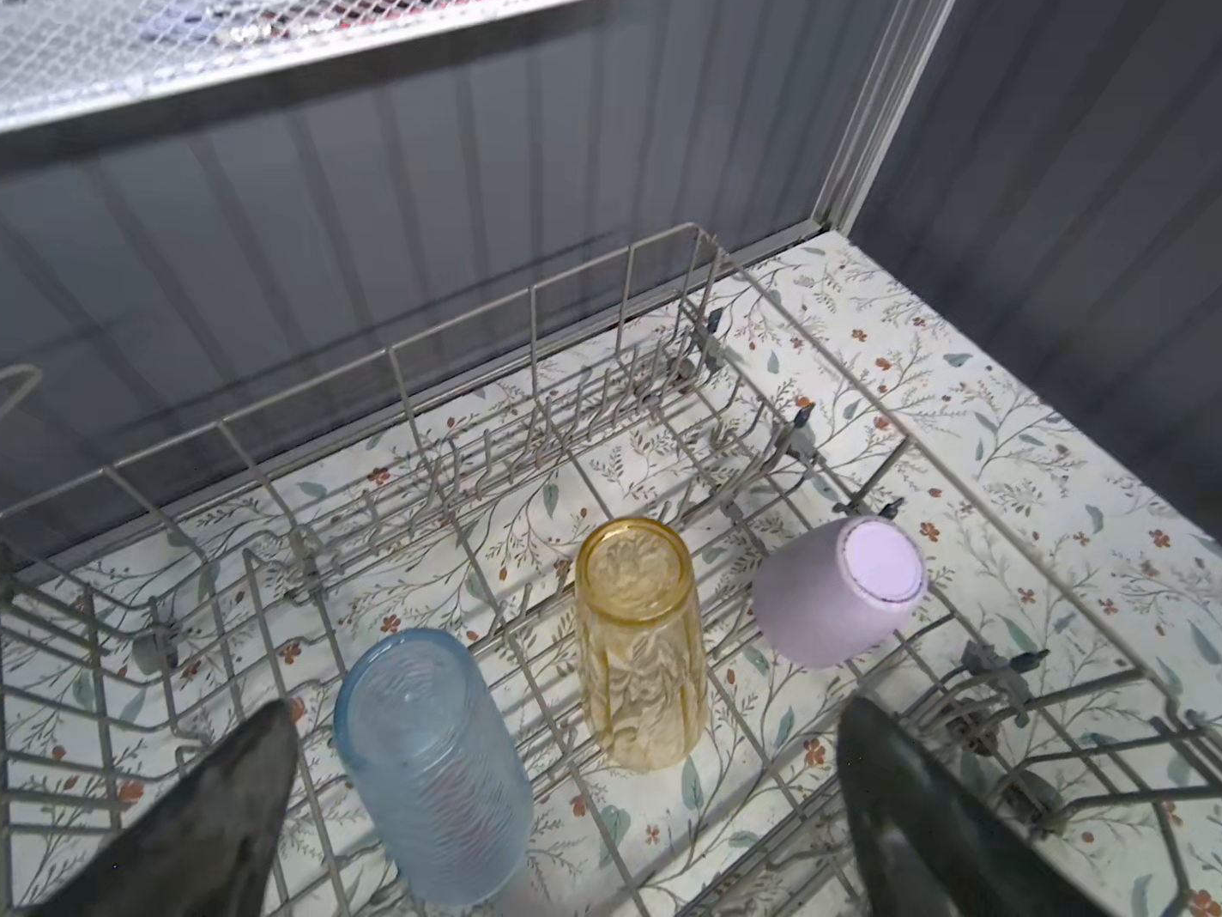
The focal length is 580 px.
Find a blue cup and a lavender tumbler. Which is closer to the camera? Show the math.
Blue cup: at (424, 743), depth ≈ 24.5 cm
Lavender tumbler: at (842, 582), depth ≈ 32.3 cm
Comparison: 24.5 < 32.3
Closer to the camera: blue cup
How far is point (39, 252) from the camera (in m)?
0.341
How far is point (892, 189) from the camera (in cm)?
68.9
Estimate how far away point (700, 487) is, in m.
0.519
